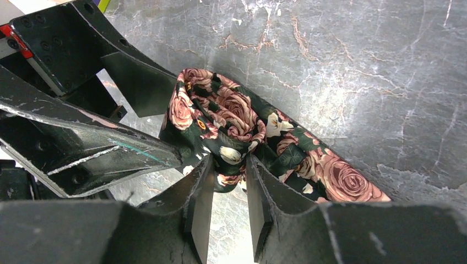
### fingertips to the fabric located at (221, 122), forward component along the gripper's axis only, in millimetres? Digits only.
10

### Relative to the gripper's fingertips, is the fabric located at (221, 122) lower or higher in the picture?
Higher.

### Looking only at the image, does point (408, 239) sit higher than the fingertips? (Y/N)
N.

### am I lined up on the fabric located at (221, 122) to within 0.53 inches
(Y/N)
N.

